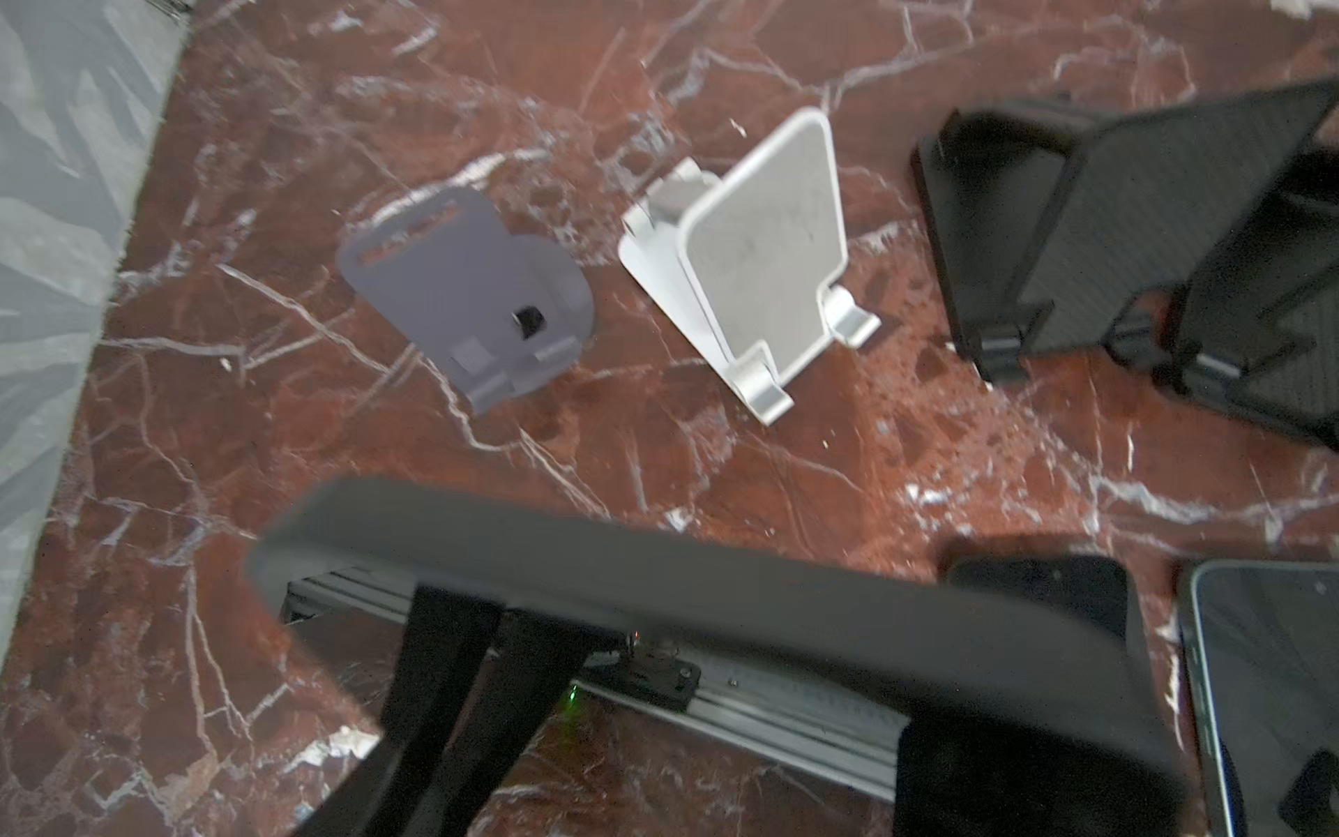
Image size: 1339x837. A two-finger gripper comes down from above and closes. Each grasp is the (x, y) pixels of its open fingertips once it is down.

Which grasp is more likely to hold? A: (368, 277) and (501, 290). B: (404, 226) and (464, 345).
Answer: B

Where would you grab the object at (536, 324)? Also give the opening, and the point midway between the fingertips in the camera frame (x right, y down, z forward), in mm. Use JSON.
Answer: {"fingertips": [[364, 319], [554, 248]], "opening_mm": 81, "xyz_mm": [-82, -48, 184]}

